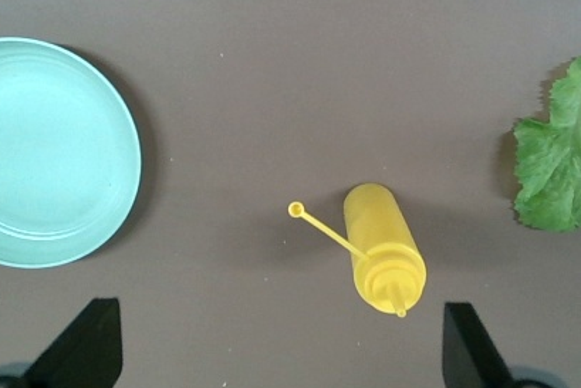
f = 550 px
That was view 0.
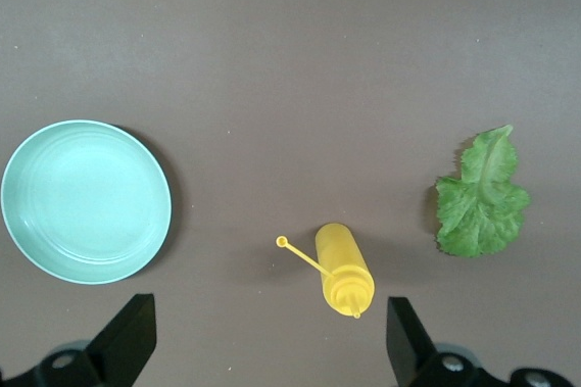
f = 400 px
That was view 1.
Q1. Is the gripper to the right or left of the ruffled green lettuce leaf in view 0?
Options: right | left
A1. left

